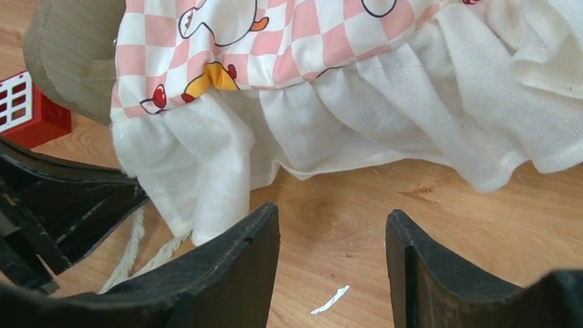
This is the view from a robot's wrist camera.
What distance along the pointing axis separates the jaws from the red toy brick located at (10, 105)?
0.200 m in the pointing direction.
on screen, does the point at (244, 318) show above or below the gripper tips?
In the image, the point at (244, 318) is below the gripper tips.
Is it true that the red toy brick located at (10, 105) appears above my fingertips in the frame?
Yes.
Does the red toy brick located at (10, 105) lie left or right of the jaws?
left
